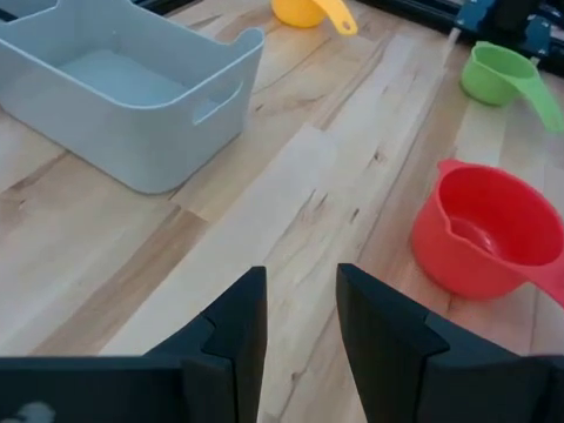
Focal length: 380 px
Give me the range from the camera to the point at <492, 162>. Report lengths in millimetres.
372 millimetres

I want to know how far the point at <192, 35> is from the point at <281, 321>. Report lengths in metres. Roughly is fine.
0.25 metres

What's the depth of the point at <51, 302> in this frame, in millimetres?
210 millimetres

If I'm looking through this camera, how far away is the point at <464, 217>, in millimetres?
298 millimetres

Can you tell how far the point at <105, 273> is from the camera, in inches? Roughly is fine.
9 inches

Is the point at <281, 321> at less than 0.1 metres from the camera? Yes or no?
No

